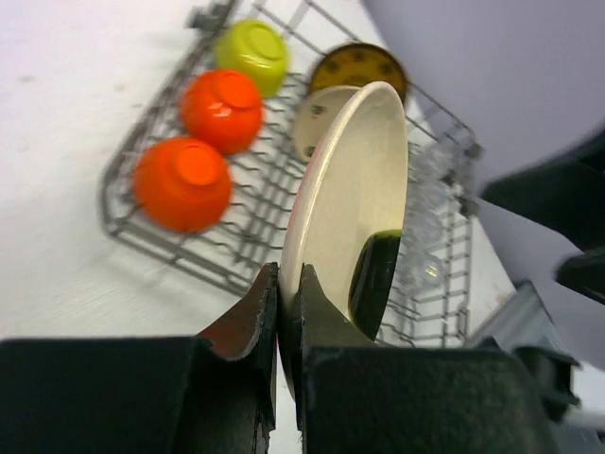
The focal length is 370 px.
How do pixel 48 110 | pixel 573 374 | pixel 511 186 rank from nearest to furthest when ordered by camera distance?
pixel 511 186
pixel 48 110
pixel 573 374

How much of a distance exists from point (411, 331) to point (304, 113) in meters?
0.343

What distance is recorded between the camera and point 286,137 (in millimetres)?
536

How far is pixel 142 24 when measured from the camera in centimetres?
47.9

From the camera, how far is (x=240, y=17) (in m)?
0.570

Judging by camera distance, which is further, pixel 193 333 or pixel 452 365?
pixel 193 333

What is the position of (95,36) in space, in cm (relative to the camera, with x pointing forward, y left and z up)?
(44.0, 25.8, 23.4)

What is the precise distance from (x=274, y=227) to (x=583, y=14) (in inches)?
22.41

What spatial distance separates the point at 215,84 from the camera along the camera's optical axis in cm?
42.6

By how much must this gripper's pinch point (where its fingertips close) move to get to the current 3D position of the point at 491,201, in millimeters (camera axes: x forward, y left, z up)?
(118, -141, 45)

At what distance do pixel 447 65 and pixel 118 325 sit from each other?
72.5 centimetres

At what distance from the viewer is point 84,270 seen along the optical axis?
355 millimetres

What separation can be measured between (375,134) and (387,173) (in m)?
0.029

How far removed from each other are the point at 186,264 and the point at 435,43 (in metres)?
0.651

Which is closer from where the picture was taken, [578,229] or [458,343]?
[578,229]

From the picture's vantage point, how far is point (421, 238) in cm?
52.5

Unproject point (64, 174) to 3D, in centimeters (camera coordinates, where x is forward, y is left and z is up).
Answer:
(37.4, 25.0, 5.7)

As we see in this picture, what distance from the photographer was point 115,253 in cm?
37.4

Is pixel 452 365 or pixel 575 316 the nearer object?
pixel 452 365

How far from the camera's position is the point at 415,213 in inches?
21.59

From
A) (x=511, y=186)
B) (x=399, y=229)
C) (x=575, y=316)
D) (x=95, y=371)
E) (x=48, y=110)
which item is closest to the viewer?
(x=95, y=371)

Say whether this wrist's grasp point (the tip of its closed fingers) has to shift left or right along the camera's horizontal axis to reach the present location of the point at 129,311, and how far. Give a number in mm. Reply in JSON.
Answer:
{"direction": "left", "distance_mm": 169}

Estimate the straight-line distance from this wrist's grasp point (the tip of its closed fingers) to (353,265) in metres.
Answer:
0.077

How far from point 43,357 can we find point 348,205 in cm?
17.9

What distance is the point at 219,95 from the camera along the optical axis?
1.384ft

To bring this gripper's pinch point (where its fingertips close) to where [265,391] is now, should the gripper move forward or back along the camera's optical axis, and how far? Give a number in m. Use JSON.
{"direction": "back", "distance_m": 0.071}

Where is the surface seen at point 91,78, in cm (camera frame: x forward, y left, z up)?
(42.0, 25.0, 17.4)
